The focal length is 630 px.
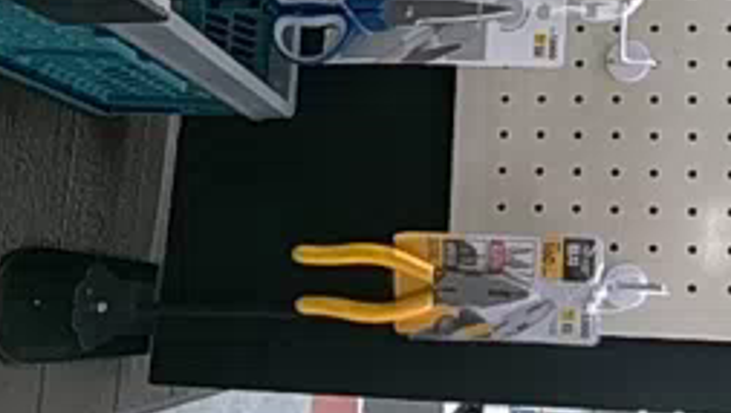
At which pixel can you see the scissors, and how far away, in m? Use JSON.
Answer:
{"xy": [379, 12], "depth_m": 0.442}

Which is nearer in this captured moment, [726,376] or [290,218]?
[726,376]

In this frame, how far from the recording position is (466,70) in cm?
50.2

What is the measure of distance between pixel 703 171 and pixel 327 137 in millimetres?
309

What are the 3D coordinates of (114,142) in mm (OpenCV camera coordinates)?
(-197, -50, 539)

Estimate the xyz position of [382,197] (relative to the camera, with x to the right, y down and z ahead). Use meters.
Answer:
(0.016, -0.007, 0.535)

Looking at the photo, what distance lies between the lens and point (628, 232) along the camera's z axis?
0.45m

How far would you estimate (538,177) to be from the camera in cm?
47.5

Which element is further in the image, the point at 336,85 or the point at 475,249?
the point at 336,85

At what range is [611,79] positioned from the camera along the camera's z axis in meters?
0.47

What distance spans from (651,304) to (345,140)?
0.937ft

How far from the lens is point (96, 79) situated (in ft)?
1.50

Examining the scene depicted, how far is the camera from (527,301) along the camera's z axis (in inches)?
15.15

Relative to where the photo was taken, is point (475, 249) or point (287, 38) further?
point (287, 38)

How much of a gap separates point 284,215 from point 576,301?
10.85 inches

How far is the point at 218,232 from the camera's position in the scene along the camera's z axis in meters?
0.58

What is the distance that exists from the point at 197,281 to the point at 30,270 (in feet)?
0.48

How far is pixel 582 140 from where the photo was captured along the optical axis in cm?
47.0
